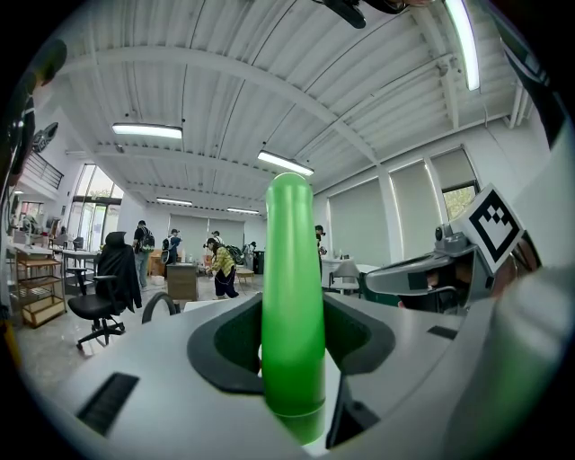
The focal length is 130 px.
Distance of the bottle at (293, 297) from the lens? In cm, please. Approx. 7.3 centimeters
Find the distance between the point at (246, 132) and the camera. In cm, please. Approx. 189.3 centimeters
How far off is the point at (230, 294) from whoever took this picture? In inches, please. Approx. 90.5 inches
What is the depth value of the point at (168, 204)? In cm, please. Approx. 374.0 centimeters
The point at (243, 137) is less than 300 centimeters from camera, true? Yes
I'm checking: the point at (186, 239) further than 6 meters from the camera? No
